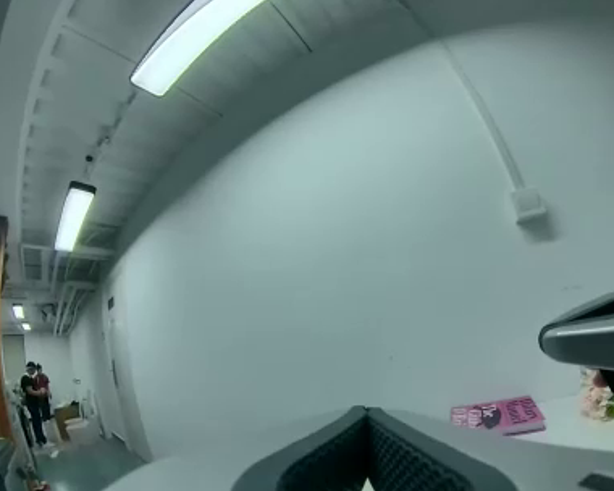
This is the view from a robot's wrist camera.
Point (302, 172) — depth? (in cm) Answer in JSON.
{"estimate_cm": 105.8}
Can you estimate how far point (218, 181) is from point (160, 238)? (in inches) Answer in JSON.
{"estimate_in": 30.2}
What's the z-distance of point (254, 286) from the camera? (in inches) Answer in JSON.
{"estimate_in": 43.5}
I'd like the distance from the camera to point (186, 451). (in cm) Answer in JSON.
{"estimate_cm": 135.5}
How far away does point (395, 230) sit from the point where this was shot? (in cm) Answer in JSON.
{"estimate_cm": 76.8}
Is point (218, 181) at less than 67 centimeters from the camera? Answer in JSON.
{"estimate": false}
